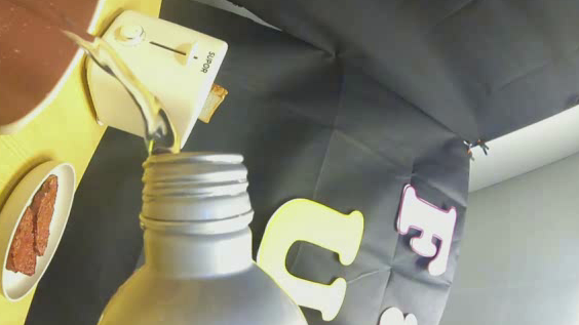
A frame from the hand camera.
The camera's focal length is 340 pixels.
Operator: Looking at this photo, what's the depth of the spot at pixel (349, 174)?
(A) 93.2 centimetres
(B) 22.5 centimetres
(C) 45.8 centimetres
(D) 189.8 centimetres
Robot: (A) 93.2 centimetres
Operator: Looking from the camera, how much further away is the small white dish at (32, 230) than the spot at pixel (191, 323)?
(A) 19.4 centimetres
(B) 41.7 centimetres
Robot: (A) 19.4 centimetres
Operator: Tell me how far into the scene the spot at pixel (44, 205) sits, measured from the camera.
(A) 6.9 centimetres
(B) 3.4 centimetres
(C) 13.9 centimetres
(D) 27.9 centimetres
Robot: (D) 27.9 centimetres
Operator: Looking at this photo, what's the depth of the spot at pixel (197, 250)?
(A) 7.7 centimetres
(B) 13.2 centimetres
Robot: (A) 7.7 centimetres
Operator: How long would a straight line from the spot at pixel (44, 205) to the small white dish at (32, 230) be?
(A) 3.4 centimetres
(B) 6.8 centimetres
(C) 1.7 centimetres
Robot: (A) 3.4 centimetres
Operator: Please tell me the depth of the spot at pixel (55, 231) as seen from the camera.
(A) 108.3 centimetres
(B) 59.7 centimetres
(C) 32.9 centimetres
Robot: (C) 32.9 centimetres
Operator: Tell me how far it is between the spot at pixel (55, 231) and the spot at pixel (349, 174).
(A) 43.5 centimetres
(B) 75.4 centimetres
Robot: (B) 75.4 centimetres
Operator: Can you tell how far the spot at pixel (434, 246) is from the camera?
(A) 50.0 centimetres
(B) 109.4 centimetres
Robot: (B) 109.4 centimetres
